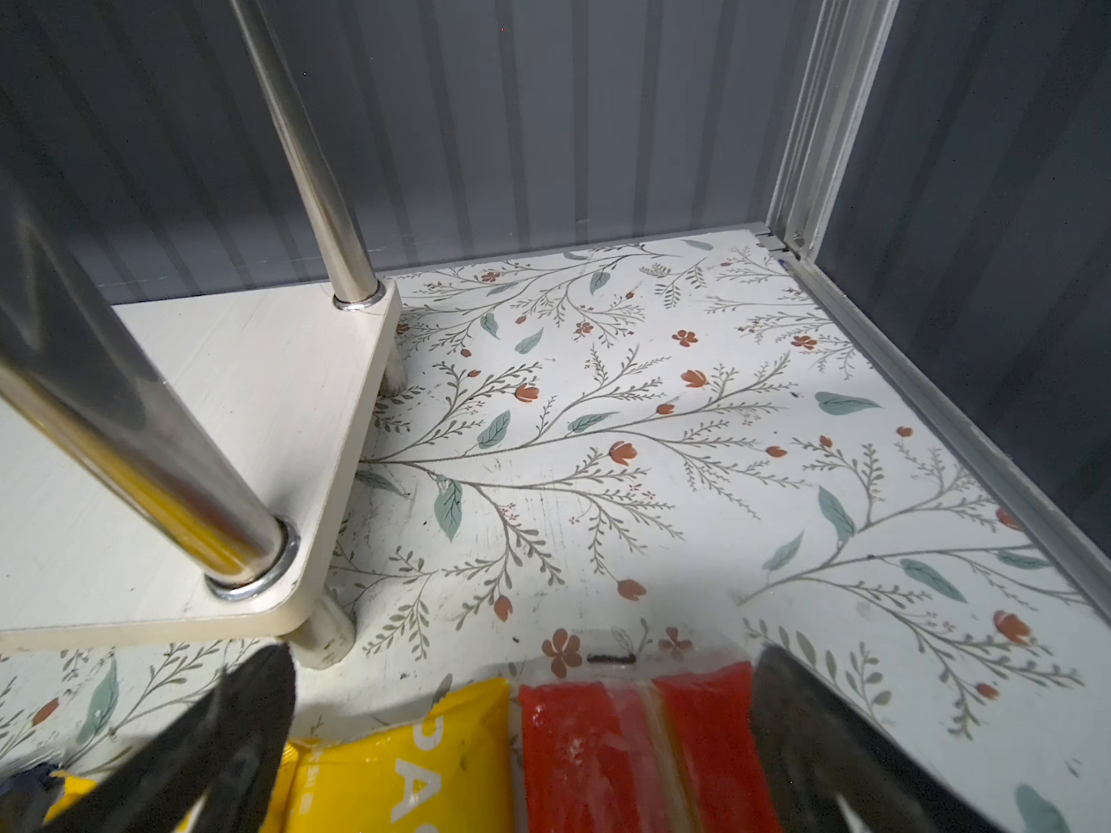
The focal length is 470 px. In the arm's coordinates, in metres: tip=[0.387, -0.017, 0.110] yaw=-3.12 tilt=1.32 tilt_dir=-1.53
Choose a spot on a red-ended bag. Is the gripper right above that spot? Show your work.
Red-ended bag: pixel (630, 750)
Where the gripper would land: (538, 780)
Offset right in the picture ≈ 0.029 m
Offset up in the picture ≈ 0.004 m
Picture right, in the arm's axes = (cos(yaw), sin(yaw)) = (cos(-3.12), sin(-3.12)) = (-1.000, -0.022)
Picture up, in the arm's axes = (-sin(yaw), cos(yaw)) = (0.022, -1.000)
Move = offset right × picture right + offset up × picture up = 0.029 × (-1.000, -0.022) + 0.004 × (0.022, -1.000) = (-0.029, -0.005) m
Goal = tip + move = (0.387, -0.017) + (-0.029, -0.005) = (0.358, -0.022) m
Length of the move = √((-0.029)² + (-0.005)²) = 0.029 m
Lined up (within 0.02 m)? 0.029 ≥ 0.02, so no
